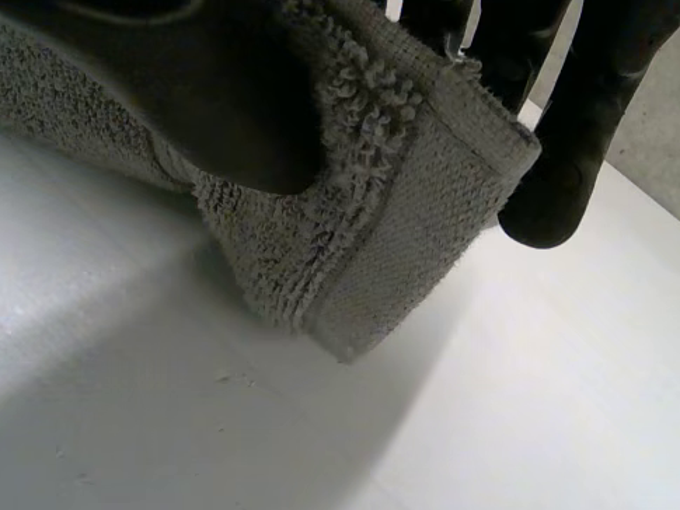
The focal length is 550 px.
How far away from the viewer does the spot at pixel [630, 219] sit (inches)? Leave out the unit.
19.6
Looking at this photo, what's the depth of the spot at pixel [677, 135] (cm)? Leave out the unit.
55.6
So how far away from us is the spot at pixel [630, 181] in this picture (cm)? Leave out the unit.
58.9
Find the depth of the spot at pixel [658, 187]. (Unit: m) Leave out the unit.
0.583
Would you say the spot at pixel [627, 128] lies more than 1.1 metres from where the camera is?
no
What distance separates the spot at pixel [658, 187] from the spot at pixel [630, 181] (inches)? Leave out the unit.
1.2
